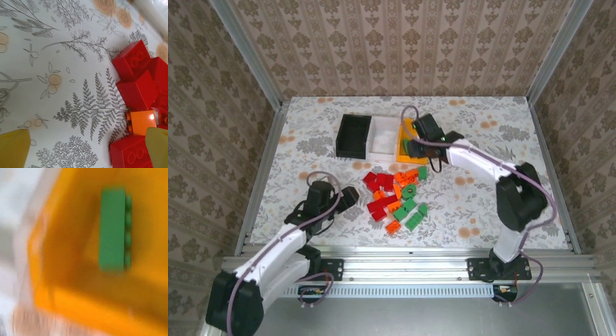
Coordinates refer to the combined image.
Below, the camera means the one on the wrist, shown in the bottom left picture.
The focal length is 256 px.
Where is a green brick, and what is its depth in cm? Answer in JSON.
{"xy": [114, 229], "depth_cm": 19.2}
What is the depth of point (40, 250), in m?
0.15
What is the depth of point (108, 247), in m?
0.19
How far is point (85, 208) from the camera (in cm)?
19.5
